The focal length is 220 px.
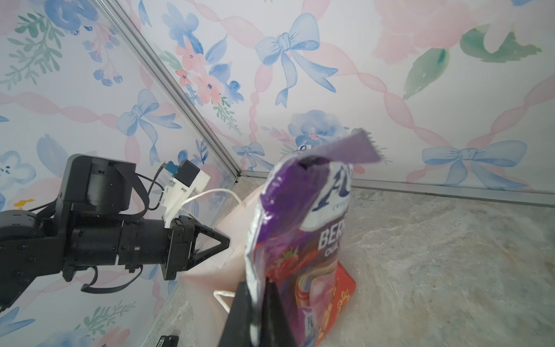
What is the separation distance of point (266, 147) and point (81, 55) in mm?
527

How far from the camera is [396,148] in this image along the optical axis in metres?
0.51

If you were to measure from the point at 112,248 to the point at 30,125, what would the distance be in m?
0.40

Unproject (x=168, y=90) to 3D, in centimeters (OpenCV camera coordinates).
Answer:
(-34.2, -24.5, 64.5)

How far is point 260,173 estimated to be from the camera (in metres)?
0.82

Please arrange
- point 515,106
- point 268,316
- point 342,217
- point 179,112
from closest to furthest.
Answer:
point 268,316
point 342,217
point 515,106
point 179,112

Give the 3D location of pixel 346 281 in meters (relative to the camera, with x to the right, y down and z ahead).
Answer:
(0.130, 0.194, 0.428)

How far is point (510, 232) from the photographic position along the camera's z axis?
0.42 meters

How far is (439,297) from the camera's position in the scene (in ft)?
1.31

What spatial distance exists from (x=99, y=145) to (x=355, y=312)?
0.69 metres

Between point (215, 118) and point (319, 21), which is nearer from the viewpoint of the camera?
point (319, 21)

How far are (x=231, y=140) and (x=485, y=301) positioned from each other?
2.296ft

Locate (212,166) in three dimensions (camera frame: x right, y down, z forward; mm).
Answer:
(-257, -27, 816)

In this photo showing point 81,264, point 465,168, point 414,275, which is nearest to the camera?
point 81,264

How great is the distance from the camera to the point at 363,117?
19.22 inches

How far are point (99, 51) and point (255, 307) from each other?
70.1cm

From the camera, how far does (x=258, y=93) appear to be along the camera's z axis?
556mm

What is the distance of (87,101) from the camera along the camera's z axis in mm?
488

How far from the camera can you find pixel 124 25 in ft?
1.74

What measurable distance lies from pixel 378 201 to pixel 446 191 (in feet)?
0.45

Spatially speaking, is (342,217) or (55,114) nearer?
(342,217)

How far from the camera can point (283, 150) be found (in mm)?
686

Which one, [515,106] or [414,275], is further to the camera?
[414,275]
